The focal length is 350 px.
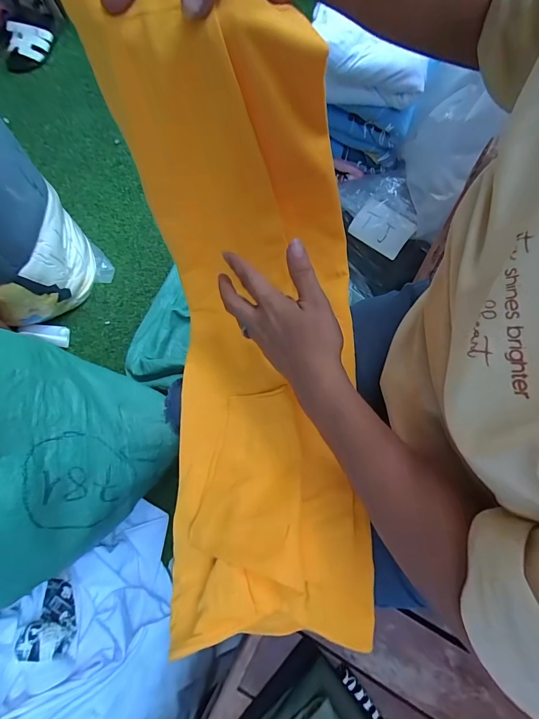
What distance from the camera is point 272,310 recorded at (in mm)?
291

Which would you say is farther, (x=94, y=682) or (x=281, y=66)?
(x=94, y=682)

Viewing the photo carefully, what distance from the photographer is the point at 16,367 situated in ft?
1.732

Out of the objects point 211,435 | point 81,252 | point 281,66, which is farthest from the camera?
point 81,252

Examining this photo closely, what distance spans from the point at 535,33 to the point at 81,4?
29.5cm

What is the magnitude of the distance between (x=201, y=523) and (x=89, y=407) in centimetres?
36.0

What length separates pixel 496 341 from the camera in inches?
7.08

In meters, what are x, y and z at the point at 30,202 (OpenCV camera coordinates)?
(-0.487, -0.322, 0.741)

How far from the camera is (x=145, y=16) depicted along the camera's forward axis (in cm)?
22.7

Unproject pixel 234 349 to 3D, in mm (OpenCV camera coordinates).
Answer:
(-39, -13, 415)

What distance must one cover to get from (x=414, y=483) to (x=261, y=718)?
1.231 ft

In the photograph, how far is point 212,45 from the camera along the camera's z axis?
0.232m

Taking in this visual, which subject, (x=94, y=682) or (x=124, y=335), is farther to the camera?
(x=124, y=335)

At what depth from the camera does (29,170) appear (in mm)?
742

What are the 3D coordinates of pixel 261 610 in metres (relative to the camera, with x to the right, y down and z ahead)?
(-0.006, 0.226, 0.324)

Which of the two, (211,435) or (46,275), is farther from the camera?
(46,275)

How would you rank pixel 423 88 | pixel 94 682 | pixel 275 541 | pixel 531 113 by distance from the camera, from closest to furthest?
1. pixel 531 113
2. pixel 275 541
3. pixel 94 682
4. pixel 423 88

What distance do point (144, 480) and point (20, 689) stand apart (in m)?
0.333

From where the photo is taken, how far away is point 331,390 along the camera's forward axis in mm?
273

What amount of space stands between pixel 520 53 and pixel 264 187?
0.217m

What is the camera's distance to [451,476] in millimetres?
232

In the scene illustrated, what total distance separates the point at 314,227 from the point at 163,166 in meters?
0.157

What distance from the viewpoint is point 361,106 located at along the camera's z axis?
0.754 metres
